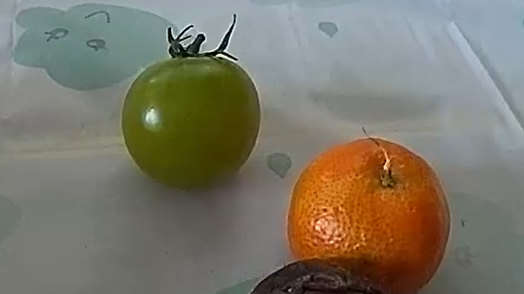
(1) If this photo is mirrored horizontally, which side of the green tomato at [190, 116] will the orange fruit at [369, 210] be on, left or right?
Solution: Left.
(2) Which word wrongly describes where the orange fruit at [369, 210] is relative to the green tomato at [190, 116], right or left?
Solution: Left.
